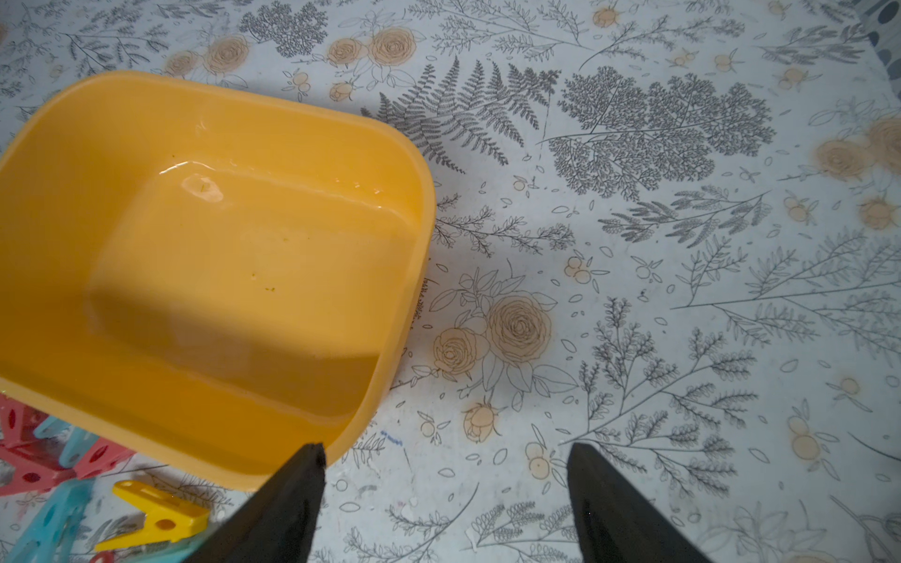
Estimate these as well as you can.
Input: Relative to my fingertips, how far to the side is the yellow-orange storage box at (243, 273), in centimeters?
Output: left by 13.9 cm
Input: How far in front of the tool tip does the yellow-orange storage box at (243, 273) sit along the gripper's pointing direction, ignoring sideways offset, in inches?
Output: 5.2 in
